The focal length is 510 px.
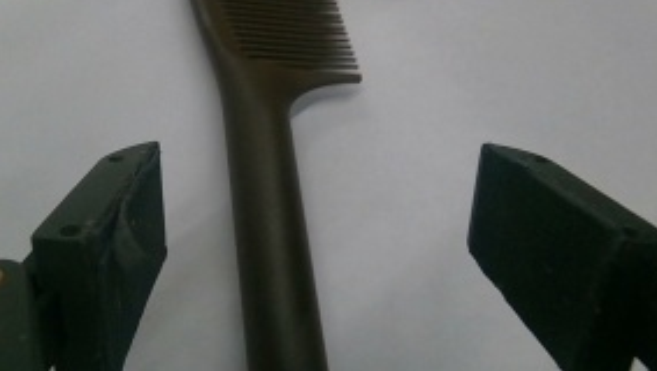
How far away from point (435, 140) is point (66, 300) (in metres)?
0.13

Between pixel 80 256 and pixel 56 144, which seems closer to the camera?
pixel 80 256

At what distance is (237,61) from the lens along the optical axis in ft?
0.48

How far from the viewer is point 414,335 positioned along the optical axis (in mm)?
145

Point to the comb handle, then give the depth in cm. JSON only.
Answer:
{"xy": [275, 277], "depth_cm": 12.4}

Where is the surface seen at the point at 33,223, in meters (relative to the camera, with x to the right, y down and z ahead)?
(-0.077, 0.010, 0.123)

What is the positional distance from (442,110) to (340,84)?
0.04 m

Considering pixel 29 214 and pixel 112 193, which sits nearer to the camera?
pixel 112 193

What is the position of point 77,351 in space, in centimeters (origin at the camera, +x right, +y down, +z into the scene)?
(-3.5, 2.3, 6.7)

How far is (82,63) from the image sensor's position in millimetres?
143

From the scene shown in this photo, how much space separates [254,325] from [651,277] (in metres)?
0.08

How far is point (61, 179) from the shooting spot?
5.09 inches

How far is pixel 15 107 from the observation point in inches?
5.20

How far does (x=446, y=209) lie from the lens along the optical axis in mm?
162

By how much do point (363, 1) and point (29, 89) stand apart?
117mm

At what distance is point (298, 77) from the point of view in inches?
6.04

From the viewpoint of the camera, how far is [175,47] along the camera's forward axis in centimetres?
15.4

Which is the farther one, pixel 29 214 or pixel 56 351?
pixel 29 214
